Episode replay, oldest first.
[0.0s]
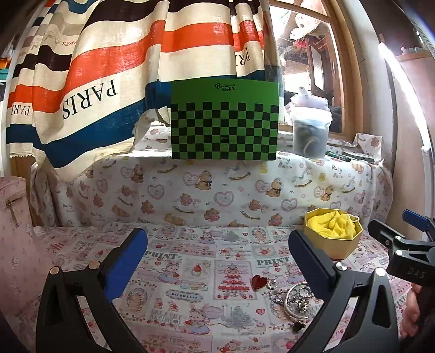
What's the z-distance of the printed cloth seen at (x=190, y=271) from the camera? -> approx. 20.5 centimeters
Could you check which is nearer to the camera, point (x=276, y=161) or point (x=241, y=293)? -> point (x=241, y=293)
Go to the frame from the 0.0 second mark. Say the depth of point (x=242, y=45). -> approx. 30.1 centimeters
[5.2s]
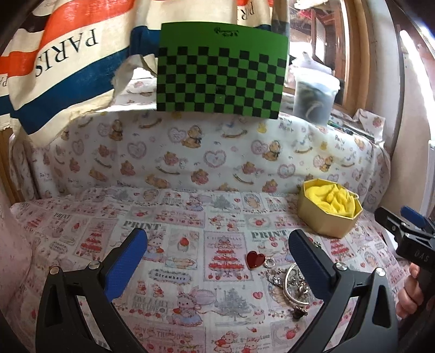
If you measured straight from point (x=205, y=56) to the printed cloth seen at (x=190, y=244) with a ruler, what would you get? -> approx. 23.5 centimeters
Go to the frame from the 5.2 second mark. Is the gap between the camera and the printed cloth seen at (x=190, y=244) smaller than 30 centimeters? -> yes
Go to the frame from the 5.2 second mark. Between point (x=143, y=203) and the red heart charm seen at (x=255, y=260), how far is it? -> approx. 18.6 centimeters
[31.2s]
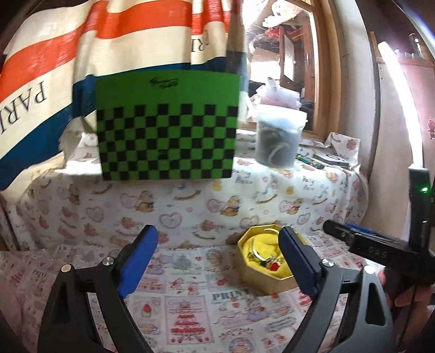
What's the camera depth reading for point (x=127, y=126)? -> approx. 16.2 centimeters
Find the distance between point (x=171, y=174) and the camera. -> approx. 19.9 centimeters
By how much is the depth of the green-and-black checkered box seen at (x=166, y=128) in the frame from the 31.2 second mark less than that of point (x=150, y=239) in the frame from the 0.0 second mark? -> 9.7 centimeters
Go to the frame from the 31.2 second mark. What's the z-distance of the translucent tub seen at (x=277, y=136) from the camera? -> approx. 25.1 centimeters
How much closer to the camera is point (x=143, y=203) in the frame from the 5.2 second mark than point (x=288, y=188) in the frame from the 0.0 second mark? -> 5.5 centimeters
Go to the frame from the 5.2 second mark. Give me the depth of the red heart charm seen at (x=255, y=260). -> approx. 17.8 centimeters
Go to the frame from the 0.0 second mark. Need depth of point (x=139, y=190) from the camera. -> approx. 30.6 centimeters
